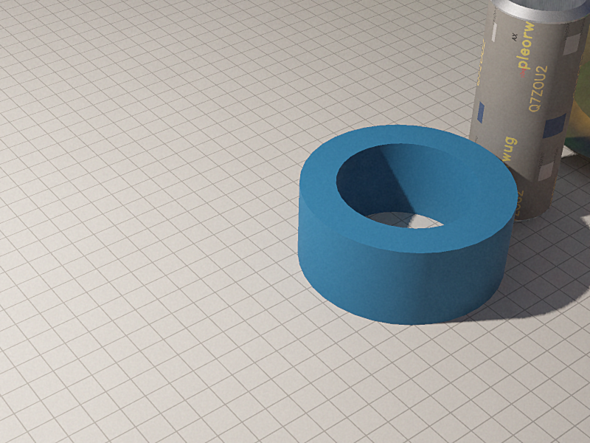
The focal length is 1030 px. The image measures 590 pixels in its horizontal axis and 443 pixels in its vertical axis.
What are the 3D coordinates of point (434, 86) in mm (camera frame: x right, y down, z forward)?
(97, -93, 717)

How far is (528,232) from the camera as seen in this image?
1.938ft

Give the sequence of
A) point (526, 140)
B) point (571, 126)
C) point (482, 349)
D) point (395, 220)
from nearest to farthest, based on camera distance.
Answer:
1. point (482, 349)
2. point (526, 140)
3. point (395, 220)
4. point (571, 126)

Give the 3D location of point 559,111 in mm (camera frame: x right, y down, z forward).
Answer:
(141, -59, 551)

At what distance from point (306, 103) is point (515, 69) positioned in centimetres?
19.4

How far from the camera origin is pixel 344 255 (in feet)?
1.692

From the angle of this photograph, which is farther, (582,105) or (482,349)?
(582,105)

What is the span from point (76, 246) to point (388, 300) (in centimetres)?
17.8

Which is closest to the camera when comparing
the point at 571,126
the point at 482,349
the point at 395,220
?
the point at 482,349

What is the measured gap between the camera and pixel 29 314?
1.740 feet

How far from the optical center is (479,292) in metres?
0.532

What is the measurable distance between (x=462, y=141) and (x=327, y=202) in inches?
3.81

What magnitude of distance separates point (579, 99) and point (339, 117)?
164 mm

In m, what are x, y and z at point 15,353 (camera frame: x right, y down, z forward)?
(-0.137, 0.065, 0.508)

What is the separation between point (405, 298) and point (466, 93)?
0.786 feet

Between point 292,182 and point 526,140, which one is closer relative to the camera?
point 526,140

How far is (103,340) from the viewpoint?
51.6 cm

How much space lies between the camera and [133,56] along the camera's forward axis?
74.3 cm

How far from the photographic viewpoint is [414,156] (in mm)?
579

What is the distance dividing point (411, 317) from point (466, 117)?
208mm

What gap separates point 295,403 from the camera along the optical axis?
0.486m

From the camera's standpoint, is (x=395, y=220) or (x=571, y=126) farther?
(x=571, y=126)

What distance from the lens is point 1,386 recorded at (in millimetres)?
491
